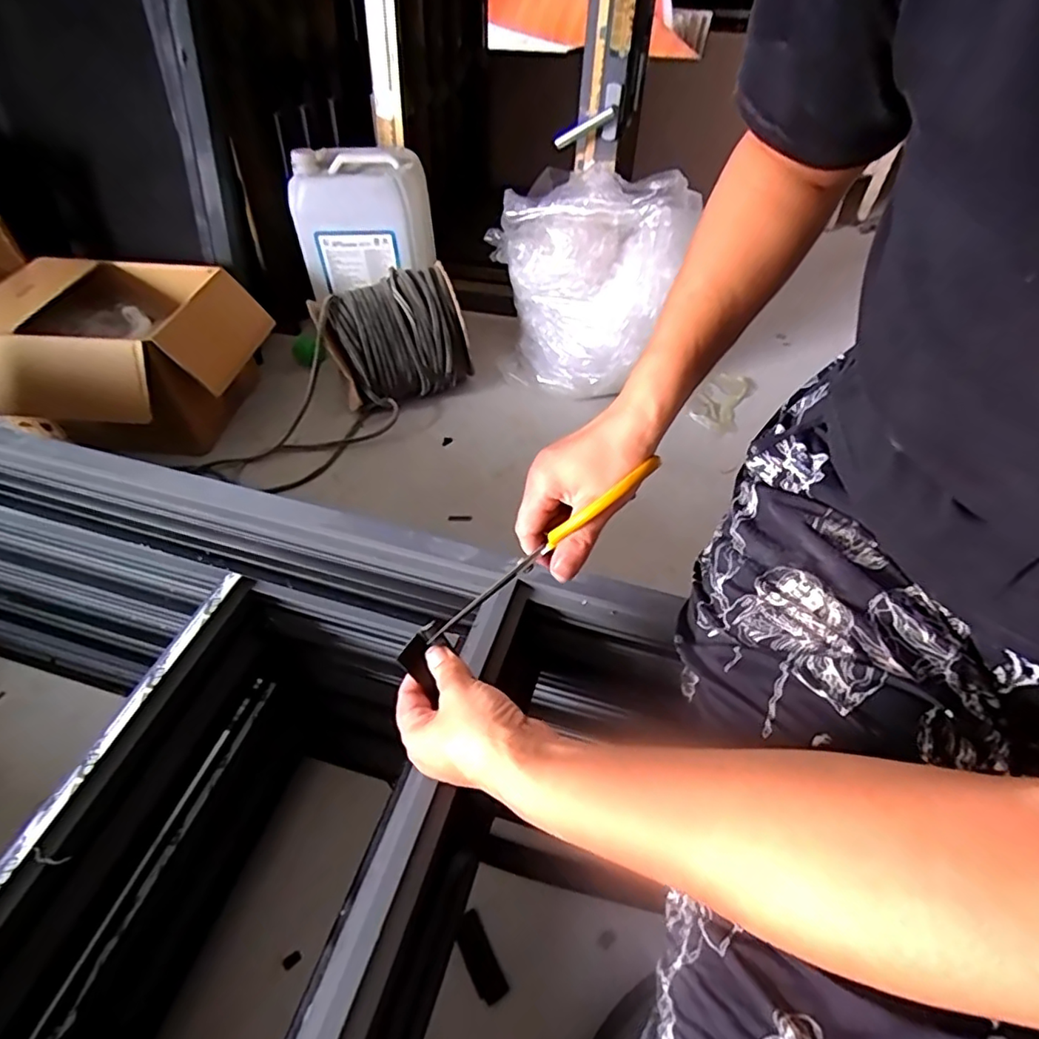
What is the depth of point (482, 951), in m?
0.634
